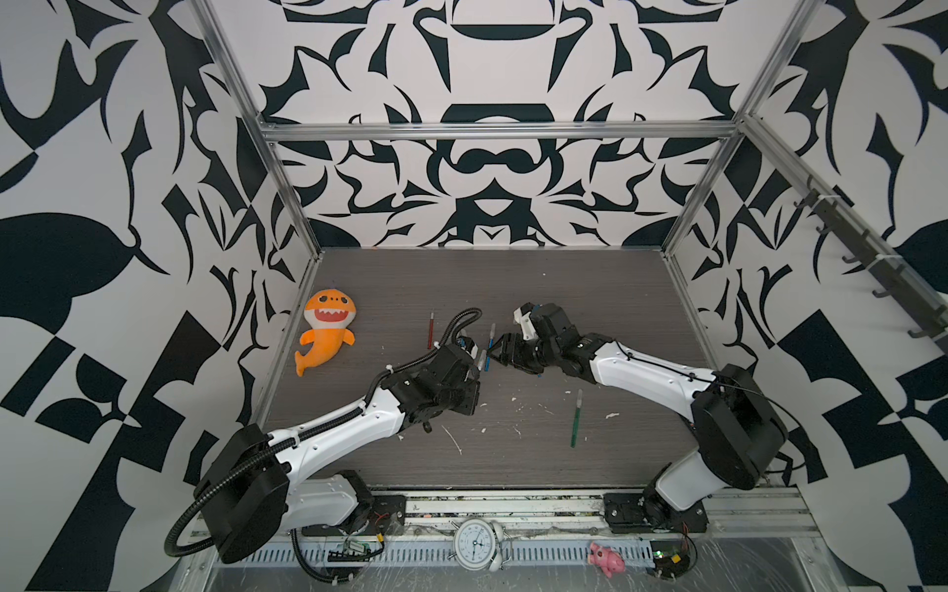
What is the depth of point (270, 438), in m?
0.445
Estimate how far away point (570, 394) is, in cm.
92.5
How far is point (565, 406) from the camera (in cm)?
90.3
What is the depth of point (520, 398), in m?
0.914
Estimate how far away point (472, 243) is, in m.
1.263
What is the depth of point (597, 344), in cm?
64.9
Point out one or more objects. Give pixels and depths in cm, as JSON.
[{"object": "red knife", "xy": [429, 332], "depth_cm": 102.4}, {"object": "green knife", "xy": [577, 410], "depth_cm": 88.8}, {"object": "orange shark plush toy", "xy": [329, 313], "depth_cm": 97.1}]
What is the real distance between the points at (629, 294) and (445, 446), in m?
0.689
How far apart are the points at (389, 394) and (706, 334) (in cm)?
95.8
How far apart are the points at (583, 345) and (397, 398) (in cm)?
32.7
